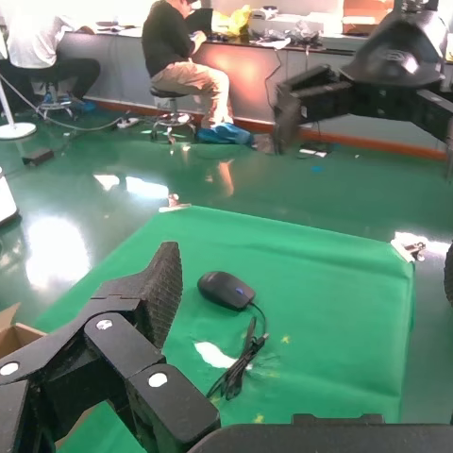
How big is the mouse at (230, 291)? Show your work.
True size ≈ 9.9 cm
Edge pixels: (201, 277), (251, 302)
Size in pixels = sqrt((251 - 201)^2 + (302 - 277)^2) = 56 px
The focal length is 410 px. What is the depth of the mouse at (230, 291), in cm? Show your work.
Distance = focal length * true size / size in pixels = 410 * 9.9 / 56 = 72.5 cm
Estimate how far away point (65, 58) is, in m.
3.833
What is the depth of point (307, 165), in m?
3.056
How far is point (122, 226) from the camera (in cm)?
236.0
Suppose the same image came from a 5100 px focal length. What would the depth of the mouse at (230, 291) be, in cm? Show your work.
Distance = focal length * true size / size in pixels = 5100 * 9.9 / 56 = 901.6 cm
